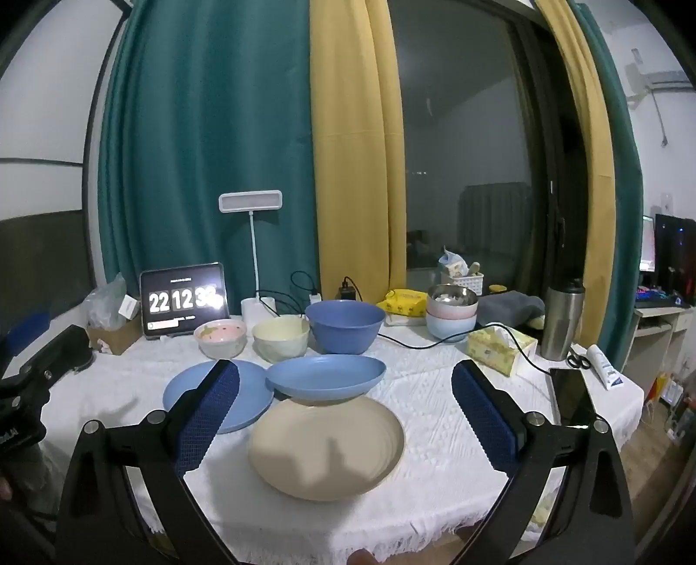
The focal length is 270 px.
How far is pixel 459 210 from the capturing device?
44.10 inches

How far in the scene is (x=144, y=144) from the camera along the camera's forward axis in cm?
52.7

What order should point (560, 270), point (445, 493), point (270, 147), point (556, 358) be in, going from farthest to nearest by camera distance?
point (560, 270), point (270, 147), point (556, 358), point (445, 493)

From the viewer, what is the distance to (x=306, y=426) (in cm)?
33.5

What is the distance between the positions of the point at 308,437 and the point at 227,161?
0.67 m

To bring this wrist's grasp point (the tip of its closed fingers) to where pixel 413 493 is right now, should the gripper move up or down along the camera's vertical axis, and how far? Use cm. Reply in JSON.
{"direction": "down", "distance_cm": 19.5}

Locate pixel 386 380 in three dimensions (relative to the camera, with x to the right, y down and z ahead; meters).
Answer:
(0.073, 0.170, 0.446)

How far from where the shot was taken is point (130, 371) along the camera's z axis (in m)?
0.41

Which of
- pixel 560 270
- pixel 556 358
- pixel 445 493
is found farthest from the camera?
pixel 560 270

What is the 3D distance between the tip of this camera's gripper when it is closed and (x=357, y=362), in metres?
0.36

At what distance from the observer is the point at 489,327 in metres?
0.46

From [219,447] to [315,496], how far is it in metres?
0.16

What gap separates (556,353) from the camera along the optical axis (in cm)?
40.1

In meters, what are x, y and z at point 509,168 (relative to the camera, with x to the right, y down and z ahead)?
(0.849, -0.593, 1.101)

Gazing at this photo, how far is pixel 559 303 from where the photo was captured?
387mm

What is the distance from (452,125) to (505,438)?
1.29m

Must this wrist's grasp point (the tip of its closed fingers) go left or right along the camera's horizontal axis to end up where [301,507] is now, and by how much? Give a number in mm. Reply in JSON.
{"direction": "left", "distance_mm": 47}

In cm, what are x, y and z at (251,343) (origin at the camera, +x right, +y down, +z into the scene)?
(-21.7, 14.1, 59.1)

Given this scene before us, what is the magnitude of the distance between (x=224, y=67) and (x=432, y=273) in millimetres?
1025

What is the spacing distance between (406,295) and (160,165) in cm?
77.3

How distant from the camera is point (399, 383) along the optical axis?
1.420 feet

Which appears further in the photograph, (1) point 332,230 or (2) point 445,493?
(1) point 332,230

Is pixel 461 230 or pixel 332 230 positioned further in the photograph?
pixel 461 230

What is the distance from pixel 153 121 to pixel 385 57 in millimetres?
660

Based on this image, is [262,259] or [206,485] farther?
[262,259]

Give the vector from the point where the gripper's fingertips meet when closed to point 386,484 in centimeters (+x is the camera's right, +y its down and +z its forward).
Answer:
(4.6, 19.1, 10.9)

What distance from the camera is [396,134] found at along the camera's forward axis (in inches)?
22.89
